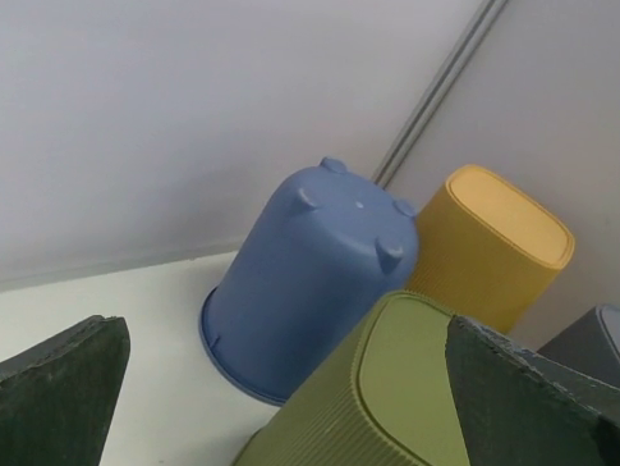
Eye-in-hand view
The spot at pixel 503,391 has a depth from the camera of 11 cm.
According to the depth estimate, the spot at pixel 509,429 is 11 cm from the camera.
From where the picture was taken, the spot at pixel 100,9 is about 57 cm away.
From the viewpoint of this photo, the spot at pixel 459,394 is 14 cm away.
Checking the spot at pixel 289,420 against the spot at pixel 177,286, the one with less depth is the spot at pixel 289,420.
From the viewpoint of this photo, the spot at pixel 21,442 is 9 cm away.
